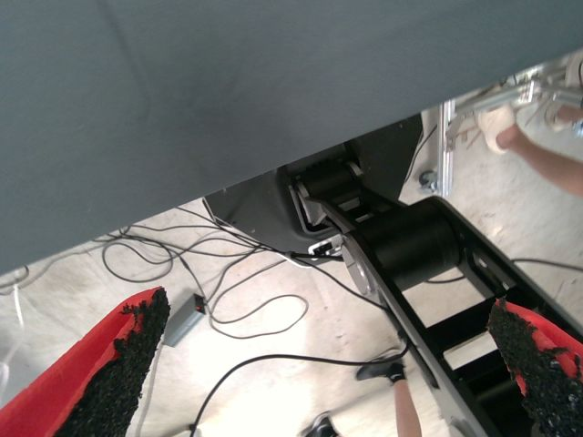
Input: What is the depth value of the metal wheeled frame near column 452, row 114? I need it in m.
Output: It's about 1.102 metres away.
